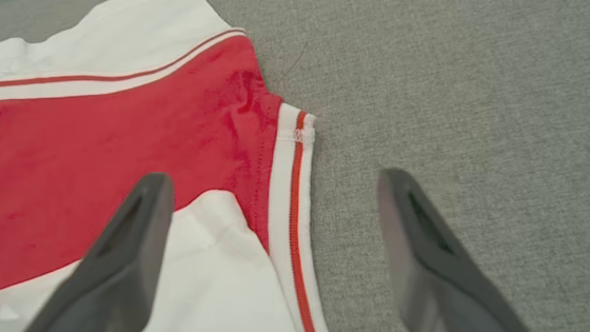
farther target (the point at (x=447, y=262), the point at (x=82, y=6)) = The point at (x=82, y=6).
the point at (x=116, y=118) camera depth = 0.260 m.
depth of the point at (x=453, y=142) = 0.211 m.
